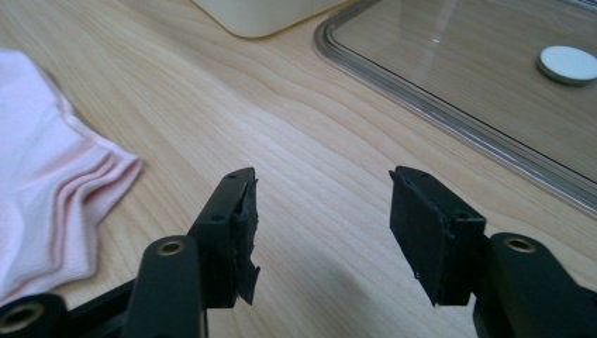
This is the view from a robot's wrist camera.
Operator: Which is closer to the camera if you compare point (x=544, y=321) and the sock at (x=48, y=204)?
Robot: Point (x=544, y=321)
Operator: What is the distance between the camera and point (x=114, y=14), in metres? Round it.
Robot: 0.24 metres
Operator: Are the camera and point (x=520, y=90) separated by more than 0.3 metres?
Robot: No
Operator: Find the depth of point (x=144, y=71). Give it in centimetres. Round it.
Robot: 20 centimetres
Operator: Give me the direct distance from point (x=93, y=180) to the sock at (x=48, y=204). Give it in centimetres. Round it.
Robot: 2 centimetres
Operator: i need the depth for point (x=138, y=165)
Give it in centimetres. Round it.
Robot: 16 centimetres
